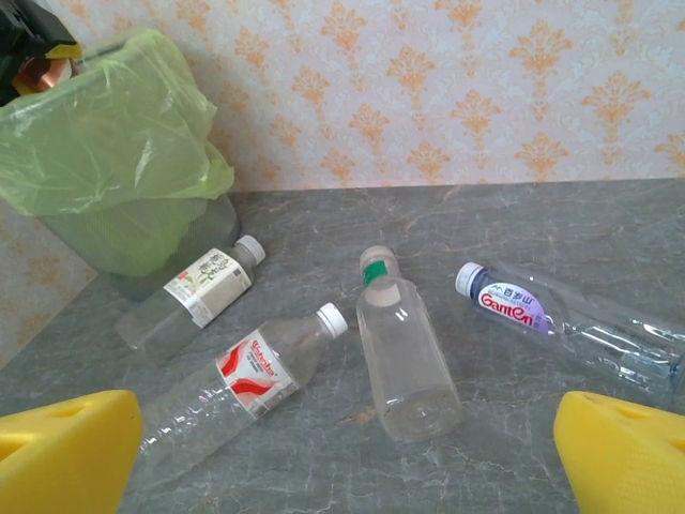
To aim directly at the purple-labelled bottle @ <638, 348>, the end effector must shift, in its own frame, down.
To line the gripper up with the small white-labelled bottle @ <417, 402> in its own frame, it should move 2.0 in to the right and 5.9 in down.
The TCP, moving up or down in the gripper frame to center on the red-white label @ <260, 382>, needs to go 7.3 in down.
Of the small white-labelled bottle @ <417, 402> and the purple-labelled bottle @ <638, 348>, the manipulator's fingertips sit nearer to the small white-labelled bottle.
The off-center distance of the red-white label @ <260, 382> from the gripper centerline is 2.9 in to the left.
